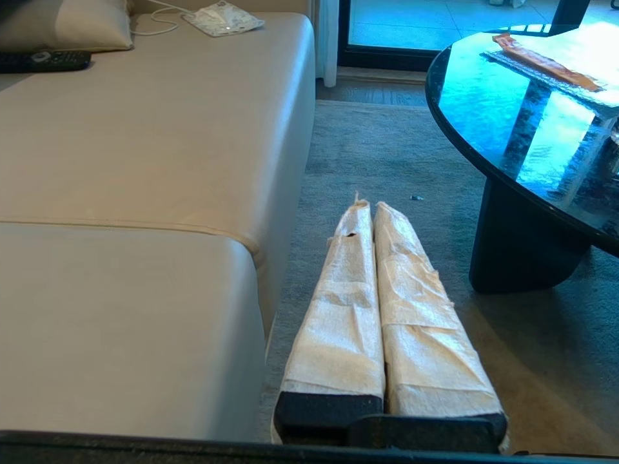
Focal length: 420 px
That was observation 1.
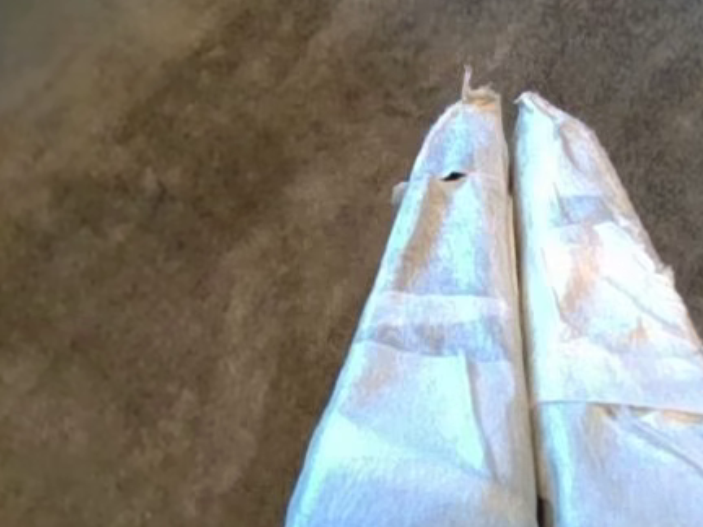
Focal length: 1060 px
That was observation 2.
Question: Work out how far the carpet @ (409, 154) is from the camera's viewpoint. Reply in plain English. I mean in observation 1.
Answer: 53.5 inches from the camera.

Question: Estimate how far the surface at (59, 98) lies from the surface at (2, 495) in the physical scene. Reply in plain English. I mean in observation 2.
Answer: approx 11.9 inches

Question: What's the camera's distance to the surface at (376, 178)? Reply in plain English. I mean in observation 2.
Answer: 30.8 inches from the camera.

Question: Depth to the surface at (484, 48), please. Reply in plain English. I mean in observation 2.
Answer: It's 32.3 inches away.

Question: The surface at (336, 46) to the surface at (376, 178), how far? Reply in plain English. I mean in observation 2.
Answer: The distance is about 4.8 inches.

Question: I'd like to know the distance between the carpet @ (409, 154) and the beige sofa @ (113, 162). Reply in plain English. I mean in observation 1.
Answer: About 39.1 inches, straight-line.

